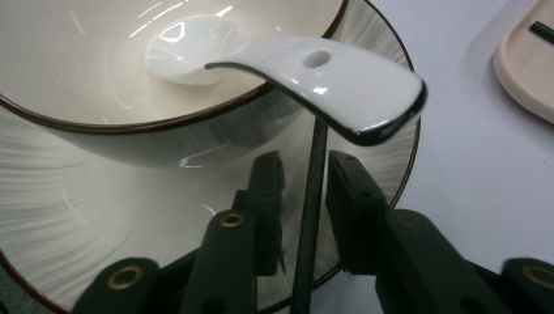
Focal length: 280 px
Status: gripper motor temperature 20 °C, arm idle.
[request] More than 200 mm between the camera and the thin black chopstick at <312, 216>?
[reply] no
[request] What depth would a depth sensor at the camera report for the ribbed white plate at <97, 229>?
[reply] 119 mm
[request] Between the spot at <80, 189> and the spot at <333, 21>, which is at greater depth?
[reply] the spot at <80, 189>
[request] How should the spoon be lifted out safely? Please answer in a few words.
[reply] Gently, by its handle.
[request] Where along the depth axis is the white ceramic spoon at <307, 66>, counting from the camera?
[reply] 56 mm
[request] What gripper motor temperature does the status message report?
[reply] The reported gripper motor temperature is 20 °C.
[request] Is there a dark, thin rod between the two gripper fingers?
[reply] Yes, a dark, thin rod is visible between the two gripper fingers.
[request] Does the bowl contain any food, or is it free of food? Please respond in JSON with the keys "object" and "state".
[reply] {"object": "bowl", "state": "free of food"}
